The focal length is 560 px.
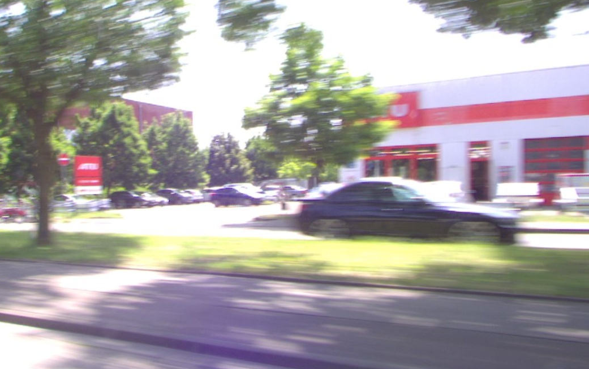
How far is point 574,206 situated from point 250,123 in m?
11.4

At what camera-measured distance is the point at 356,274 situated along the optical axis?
8.49m

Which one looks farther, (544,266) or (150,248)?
(150,248)

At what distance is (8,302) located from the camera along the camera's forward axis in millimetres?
6976

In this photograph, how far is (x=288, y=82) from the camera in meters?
23.0

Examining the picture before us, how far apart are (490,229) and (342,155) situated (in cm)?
982

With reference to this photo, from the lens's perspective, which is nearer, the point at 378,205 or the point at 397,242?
the point at 397,242

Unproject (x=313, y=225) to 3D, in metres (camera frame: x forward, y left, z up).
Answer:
(12.70, -0.39, -0.89)

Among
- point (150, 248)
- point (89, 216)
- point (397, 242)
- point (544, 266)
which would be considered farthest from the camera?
point (89, 216)

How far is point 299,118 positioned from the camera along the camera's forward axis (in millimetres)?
21935

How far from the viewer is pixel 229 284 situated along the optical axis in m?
8.08

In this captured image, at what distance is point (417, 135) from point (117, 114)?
26900 mm

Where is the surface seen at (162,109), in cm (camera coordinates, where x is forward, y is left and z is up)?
(7419, 1803, 984)

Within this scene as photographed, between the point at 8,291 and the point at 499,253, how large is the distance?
8044mm

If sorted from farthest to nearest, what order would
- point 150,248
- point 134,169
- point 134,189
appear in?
point 134,189, point 134,169, point 150,248

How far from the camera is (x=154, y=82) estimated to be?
13.5m

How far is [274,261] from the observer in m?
9.43

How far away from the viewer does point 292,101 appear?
19899 millimetres

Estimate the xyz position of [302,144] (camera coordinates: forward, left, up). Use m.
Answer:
(22.53, -0.27, 1.51)

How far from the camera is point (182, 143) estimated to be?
58.4 metres

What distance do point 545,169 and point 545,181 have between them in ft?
2.09

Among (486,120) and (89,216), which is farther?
(486,120)

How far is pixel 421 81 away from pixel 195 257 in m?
26.6
